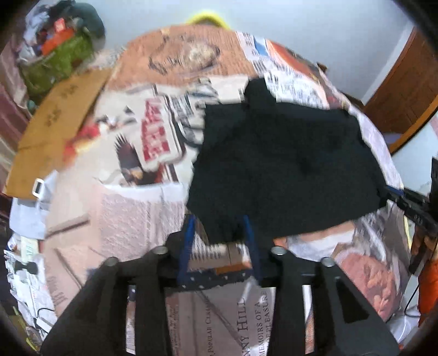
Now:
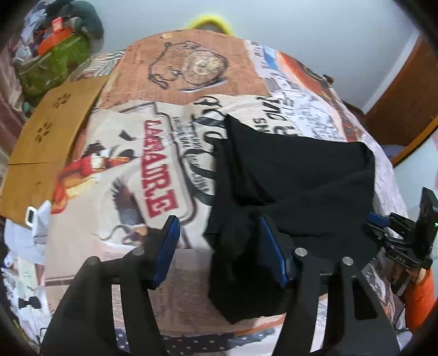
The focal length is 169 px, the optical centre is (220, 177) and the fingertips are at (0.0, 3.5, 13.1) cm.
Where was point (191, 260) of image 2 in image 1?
[177, 193]
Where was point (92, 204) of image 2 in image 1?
[97, 156]
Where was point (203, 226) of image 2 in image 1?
[189, 165]
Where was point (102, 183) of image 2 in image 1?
[107, 141]
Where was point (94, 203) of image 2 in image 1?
[99, 155]
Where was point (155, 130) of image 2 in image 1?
[154, 105]
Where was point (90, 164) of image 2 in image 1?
[97, 130]
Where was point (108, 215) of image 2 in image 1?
[109, 163]
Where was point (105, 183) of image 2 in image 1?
[110, 141]
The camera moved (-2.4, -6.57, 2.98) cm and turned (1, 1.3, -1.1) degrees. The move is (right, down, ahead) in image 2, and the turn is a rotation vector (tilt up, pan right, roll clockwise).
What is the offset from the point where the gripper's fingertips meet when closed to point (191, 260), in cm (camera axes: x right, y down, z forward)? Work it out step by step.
In image 1: (177, 193)
Lens distortion: too large to triangulate
Depth ~ 16.2 cm
Right of the camera ~ -3.0 cm
Down from the camera ~ 8.8 cm
From the fingertips = (right, down, depth) - fingertips = (-3.0, 8.8, 16.2) - (0.0, 3.5, 13.1) = (-3.0, 5.3, 3.1) cm
Between the fingers? no
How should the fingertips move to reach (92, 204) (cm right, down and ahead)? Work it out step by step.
In image 1: (97, 156)
Lens distortion: too large to triangulate
Depth ~ 16.8 cm
Right of the camera ~ -16.2 cm
Down from the camera ~ 3.4 cm
From the fingertips = (right, down, depth) - fingertips = (-16.2, 3.4, 16.8) - (0.0, 3.5, 13.1) = (-16.2, -0.1, 3.7) cm
Between the fingers? no
